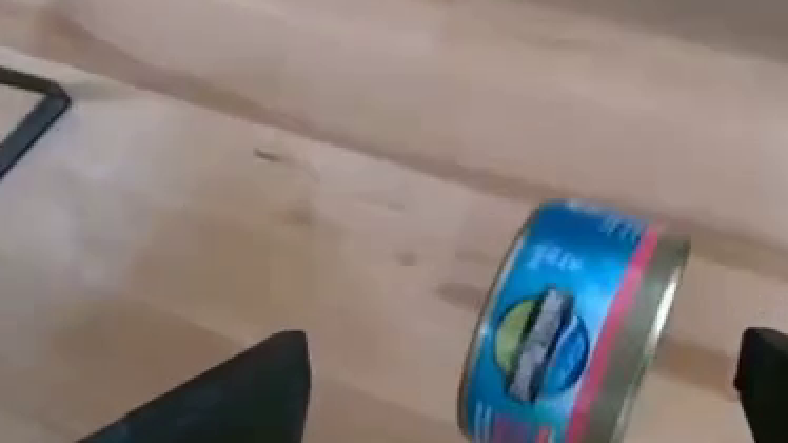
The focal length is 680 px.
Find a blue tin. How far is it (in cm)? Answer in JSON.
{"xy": [567, 347], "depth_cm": 16.5}
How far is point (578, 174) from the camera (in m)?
0.255
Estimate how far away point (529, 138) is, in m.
0.259
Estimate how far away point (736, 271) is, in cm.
24.1
